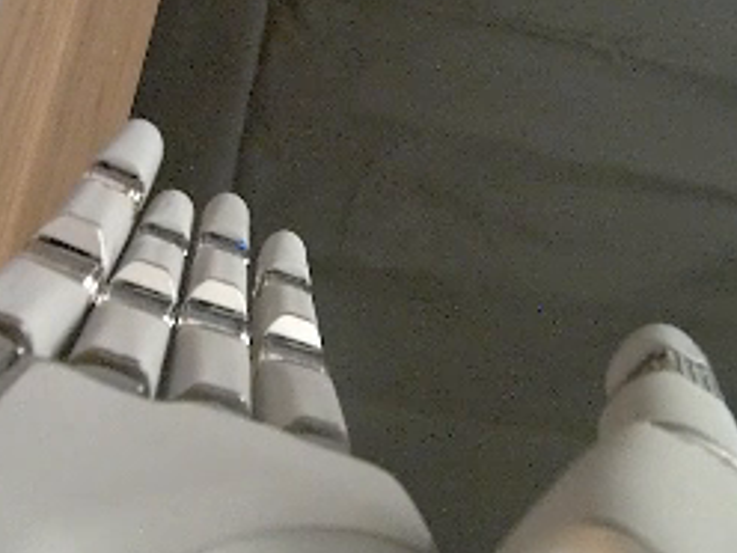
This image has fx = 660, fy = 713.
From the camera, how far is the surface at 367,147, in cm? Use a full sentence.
In camera coordinates, the surface at 367,147 has a depth of 50.8 centimetres.

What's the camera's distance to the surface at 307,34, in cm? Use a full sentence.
The distance between the lens and the surface at 307,34 is 49.7 centimetres.

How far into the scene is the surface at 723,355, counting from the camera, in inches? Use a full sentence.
The depth of the surface at 723,355 is 22.6 inches.

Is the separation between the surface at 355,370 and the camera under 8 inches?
No

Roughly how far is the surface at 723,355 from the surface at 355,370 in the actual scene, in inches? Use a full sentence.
Measured point to point, the surface at 723,355 and the surface at 355,370 are 12.0 inches apart.

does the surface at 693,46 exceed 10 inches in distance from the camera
Yes

